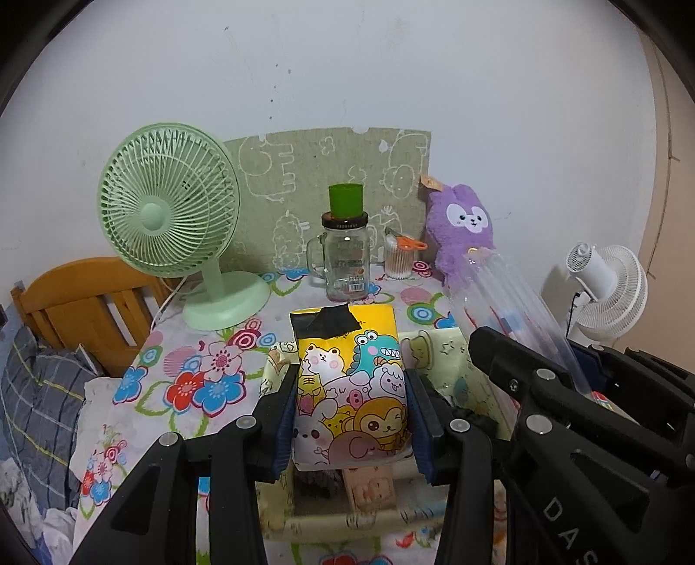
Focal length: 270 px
(1) How far away from the viewer does pixel (505, 102) sit? (Unit: inches) No need to be exact.
Solution: about 15 inches
(2) i need the depth for pixel (246, 305)
(Unit: inches) No need to be exact.
Solution: about 17 inches
(3) What is the depth value of pixel (432, 277)? (Unit: inches) No need to be exact.
Solution: about 20 inches
